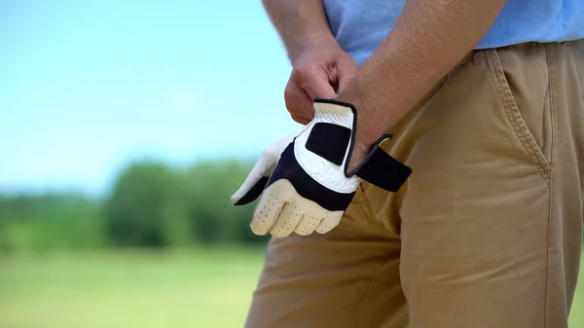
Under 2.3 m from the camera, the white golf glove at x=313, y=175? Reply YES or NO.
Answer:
YES
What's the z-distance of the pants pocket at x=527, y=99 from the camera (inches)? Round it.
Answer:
48 in
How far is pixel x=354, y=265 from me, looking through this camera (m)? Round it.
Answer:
1.38 m
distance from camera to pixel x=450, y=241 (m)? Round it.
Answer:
1.20 m
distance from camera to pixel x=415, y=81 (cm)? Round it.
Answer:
116 cm
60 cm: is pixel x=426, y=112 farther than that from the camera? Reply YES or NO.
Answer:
YES
